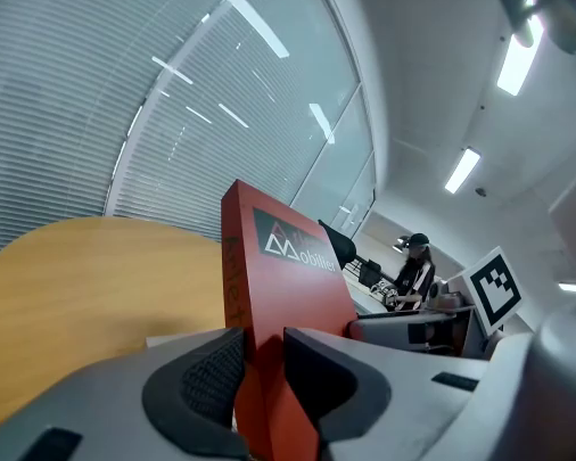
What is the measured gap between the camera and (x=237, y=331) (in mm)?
93

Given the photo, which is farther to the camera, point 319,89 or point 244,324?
point 319,89

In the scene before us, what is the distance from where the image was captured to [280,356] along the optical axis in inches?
4.04

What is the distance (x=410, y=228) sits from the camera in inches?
140.64

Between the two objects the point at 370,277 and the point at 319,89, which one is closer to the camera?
the point at 319,89

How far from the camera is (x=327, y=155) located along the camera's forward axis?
4.795ft

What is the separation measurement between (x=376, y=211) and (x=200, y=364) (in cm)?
445.1

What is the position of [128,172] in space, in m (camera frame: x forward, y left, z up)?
(0.475, 0.586, 0.234)

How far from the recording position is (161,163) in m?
0.564

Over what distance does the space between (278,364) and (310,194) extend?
153.0cm

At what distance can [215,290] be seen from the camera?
1.535ft

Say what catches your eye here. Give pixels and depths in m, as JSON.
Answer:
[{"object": "red book", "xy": [278, 295], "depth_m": 0.125}]

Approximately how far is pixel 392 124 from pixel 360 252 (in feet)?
9.998

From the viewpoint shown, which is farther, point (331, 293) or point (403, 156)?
point (403, 156)

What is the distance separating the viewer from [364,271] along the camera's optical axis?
3170 mm

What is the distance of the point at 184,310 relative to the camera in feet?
1.082

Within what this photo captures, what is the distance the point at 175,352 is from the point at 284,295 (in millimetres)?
85

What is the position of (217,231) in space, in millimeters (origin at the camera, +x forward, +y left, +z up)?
(962, 411, -3)
